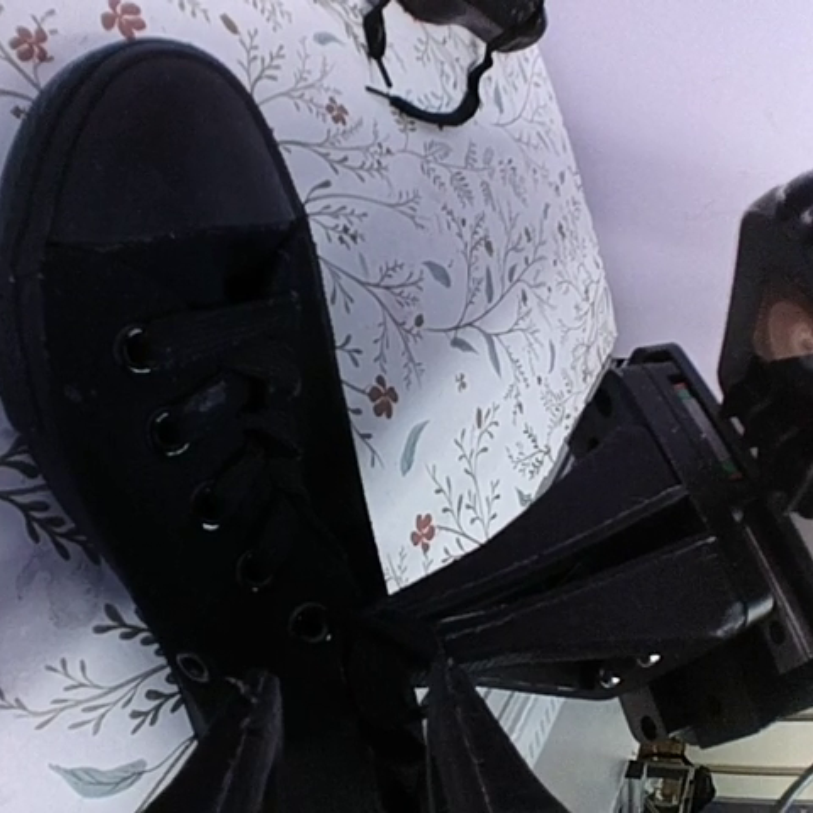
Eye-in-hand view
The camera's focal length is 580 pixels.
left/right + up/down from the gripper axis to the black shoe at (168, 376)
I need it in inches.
left: 1.4 / up: 1.8
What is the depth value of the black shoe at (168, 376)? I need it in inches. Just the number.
4.0
